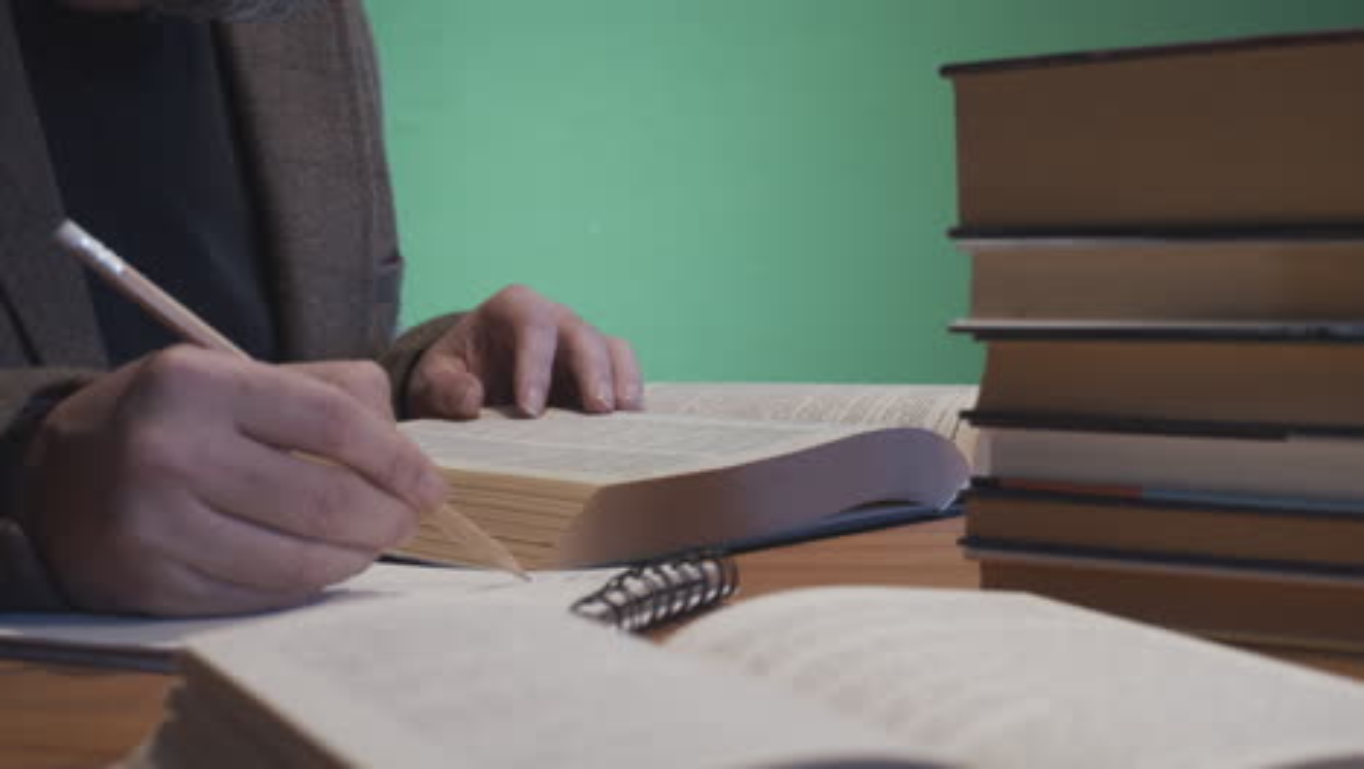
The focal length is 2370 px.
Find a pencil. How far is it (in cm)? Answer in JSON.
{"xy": [220, 342], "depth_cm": 75.9}
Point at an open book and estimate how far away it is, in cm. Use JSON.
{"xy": [692, 467], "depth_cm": 80.9}
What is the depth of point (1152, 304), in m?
0.688
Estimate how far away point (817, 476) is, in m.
0.845
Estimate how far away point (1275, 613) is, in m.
0.687
